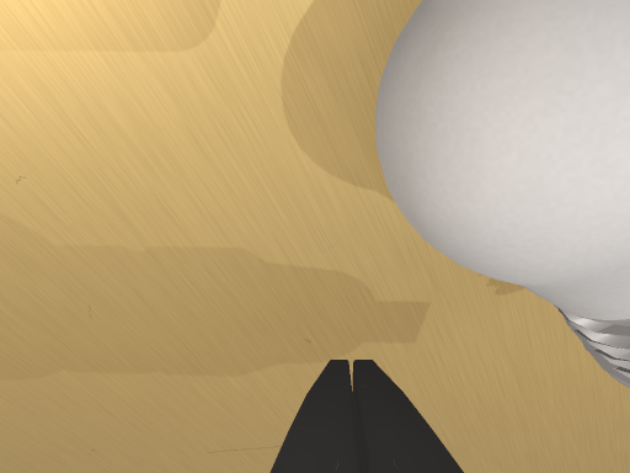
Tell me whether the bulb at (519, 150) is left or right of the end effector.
The bulb at (519, 150)? right.

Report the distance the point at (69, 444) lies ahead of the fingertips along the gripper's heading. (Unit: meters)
Estimated 0.042 m.

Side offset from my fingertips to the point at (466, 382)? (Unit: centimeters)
It comes to 3.5 cm to the right.

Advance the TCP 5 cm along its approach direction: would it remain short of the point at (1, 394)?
No

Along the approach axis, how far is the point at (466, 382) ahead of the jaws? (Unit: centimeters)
Roughly 2.4 cm ahead of the tips.

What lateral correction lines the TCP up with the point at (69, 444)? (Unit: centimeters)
Estimate: 9.4 cm to the left.

